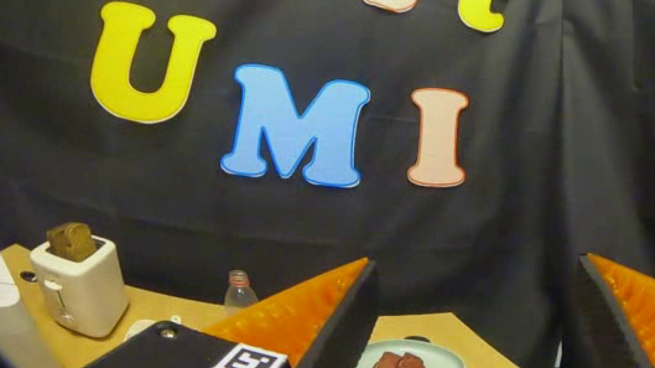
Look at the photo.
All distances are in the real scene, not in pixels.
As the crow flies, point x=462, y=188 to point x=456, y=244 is 18 centimetres.
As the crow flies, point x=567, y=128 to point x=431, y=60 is 46 centimetres.
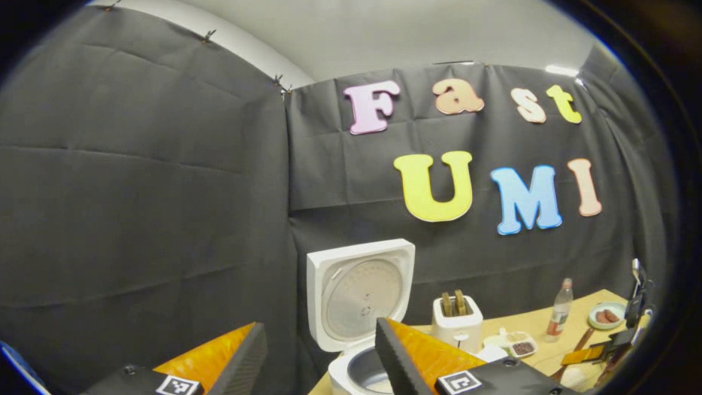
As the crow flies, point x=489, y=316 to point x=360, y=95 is 133 centimetres.
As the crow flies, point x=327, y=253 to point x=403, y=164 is 74 centimetres.
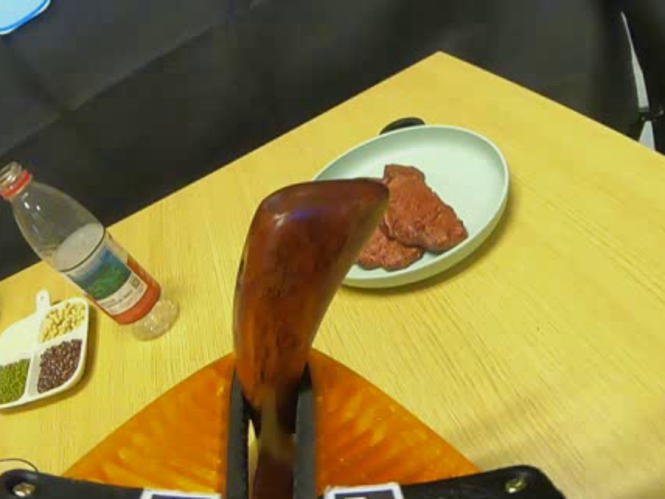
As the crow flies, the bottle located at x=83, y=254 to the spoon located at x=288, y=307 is 34 centimetres.
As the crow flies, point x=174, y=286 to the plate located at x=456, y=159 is 32 centimetres.
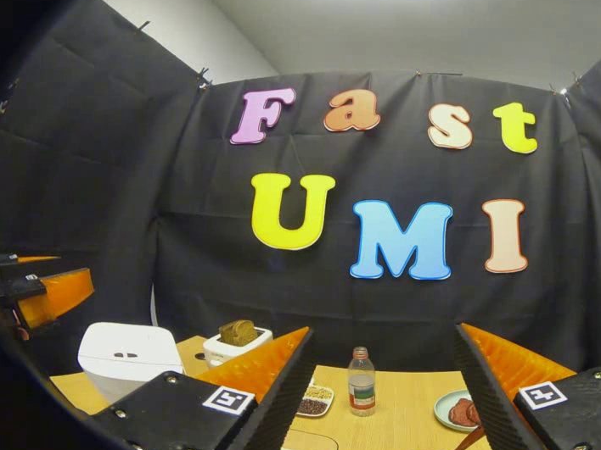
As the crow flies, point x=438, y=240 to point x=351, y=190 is 38 centimetres.
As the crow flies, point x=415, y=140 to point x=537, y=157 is 54 centimetres.
